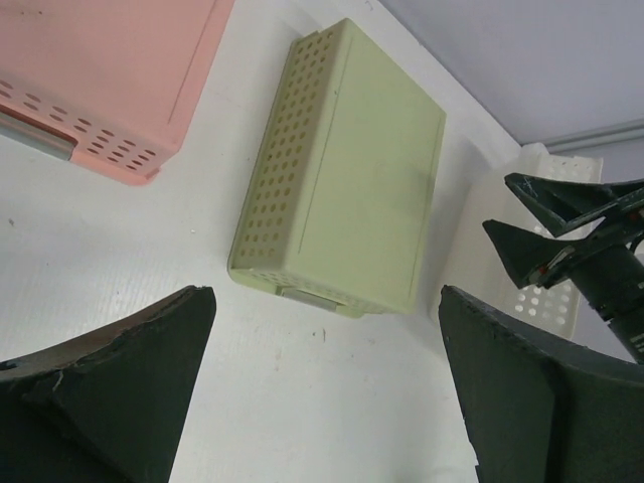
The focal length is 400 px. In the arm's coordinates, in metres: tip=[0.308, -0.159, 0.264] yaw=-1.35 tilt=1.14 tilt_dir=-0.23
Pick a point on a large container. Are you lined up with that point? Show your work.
Large container: pixel (332, 230)
Where the gripper would land, going straight down: (126, 283)
Offset right in the image ≈ 0.155 m
Offset up in the image ≈ 0.049 m
Image right, in the arm's axes = (cos(yaw), sin(yaw)) = (cos(-1.35), sin(-1.35)) = (0.219, -0.976)
Image up, in the arm's axes = (-sin(yaw), cos(yaw)) = (0.976, 0.219)
Move = offset right × image right + offset up × image up = 0.155 × (0.219, -0.976) + 0.049 × (0.976, 0.219) = (0.082, -0.141) m
Target = tip + move = (0.308, -0.159) + (0.082, -0.141) = (0.390, -0.300) m
Distance to move = √(0.082² + (-0.141)²) = 0.163 m
Lined up (within 0.02 m)? 0.163 ≥ 0.02, so no
